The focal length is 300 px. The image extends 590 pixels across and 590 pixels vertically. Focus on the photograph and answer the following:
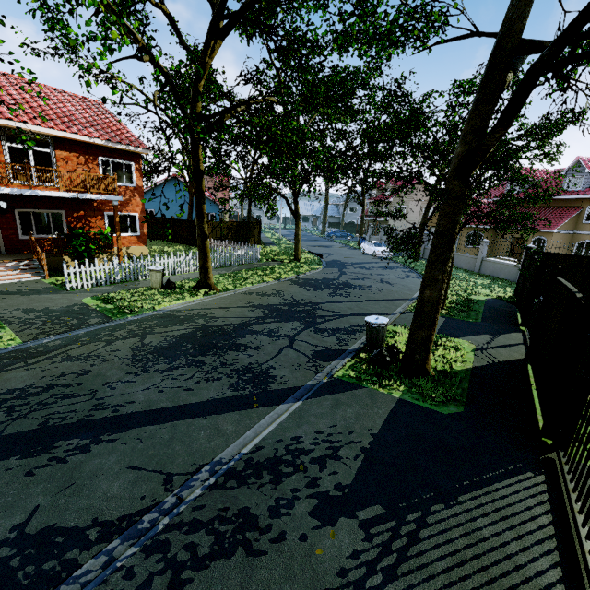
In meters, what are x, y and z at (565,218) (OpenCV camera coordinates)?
(23.13, -6.58, 25.22)

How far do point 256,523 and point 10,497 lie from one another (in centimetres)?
320

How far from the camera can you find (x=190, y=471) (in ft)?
14.3

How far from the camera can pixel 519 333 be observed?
409 inches

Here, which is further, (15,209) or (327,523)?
(15,209)

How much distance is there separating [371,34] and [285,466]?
9352mm

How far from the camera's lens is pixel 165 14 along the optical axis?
9773 millimetres

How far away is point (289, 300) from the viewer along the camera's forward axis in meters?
12.9

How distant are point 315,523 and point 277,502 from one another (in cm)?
56

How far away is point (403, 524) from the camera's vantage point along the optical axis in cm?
366

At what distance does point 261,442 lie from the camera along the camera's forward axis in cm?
495

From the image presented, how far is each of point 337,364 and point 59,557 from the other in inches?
234

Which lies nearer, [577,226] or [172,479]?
[172,479]

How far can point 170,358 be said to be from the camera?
24.5ft

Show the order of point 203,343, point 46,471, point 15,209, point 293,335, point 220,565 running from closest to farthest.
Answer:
1. point 220,565
2. point 46,471
3. point 203,343
4. point 293,335
5. point 15,209

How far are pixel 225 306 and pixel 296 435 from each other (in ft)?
24.3

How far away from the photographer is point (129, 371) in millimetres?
6797

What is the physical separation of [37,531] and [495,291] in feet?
65.1

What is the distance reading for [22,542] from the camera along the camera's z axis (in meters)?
3.32

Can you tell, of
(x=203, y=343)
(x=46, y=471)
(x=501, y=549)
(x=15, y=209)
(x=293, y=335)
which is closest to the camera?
(x=501, y=549)

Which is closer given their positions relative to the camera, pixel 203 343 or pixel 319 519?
pixel 319 519

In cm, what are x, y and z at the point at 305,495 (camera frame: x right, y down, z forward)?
(14, 272, 400)

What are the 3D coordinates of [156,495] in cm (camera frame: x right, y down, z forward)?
(-187, 270, 397)
